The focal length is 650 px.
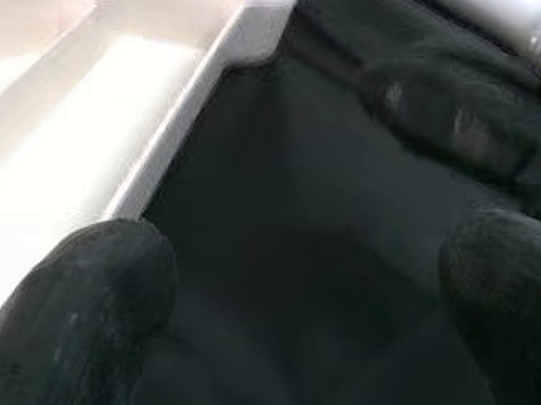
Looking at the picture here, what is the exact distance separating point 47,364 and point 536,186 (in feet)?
0.596

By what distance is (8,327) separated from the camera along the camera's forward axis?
0.064 meters

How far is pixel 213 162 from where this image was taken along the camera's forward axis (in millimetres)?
241

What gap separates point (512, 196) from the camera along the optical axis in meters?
0.216

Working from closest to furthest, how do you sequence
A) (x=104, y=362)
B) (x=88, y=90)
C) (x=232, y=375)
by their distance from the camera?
(x=104, y=362)
(x=232, y=375)
(x=88, y=90)

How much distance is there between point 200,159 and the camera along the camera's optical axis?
0.240 metres

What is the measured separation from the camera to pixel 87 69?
24.1 centimetres

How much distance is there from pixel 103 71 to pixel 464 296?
0.189m

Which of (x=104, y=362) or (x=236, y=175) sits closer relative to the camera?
(x=104, y=362)

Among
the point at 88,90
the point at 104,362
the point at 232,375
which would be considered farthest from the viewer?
the point at 88,90

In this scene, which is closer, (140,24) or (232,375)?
(232,375)

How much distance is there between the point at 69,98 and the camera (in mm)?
226

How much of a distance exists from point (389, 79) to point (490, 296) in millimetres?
152

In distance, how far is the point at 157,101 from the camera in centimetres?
23.9

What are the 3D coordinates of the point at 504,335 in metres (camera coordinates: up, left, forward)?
(-0.016, -0.029, 0.081)

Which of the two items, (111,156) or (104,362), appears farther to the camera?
(111,156)

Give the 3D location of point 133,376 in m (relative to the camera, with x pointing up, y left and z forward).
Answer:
(-0.022, 0.018, 0.083)

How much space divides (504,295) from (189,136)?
0.180 m

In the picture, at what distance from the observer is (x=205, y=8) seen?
285mm

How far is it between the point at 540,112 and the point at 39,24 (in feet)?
0.598

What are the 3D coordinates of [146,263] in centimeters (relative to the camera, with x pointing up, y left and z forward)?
(-0.8, 1.7, 8.8)

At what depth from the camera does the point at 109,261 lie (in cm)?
7.7

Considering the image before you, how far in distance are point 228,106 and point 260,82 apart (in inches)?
1.25
